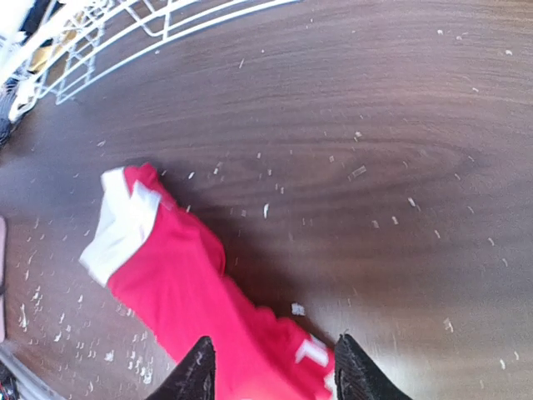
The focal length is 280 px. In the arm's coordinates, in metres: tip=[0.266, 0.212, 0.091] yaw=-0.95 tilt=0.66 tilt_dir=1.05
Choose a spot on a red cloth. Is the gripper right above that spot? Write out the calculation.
Red cloth: at (172, 282)
Going straight down, the gripper lands at: (313, 306)
Offset right in the picture ≈ -0.091 m
Offset up in the picture ≈ 0.014 m
Picture right, in the arm's axes = (cos(yaw), sin(yaw)) = (cos(-0.95), sin(-0.95)) = (0.582, -0.813)
Picture up, in the arm's axes = (-sin(yaw), cos(yaw)) = (0.813, 0.582)
Move = offset right × picture right + offset up × picture up = -0.091 × (0.582, -0.813) + 0.014 × (0.813, 0.582) = (-0.042, 0.082) m
New position = tip + move = (0.266, 0.212) + (-0.042, 0.082) = (0.224, 0.294) m
Length of the move = √((-0.042)² + 0.082²) = 0.092 m
Lined up (within 0.02 m)? 0.092 ≥ 0.02, so no
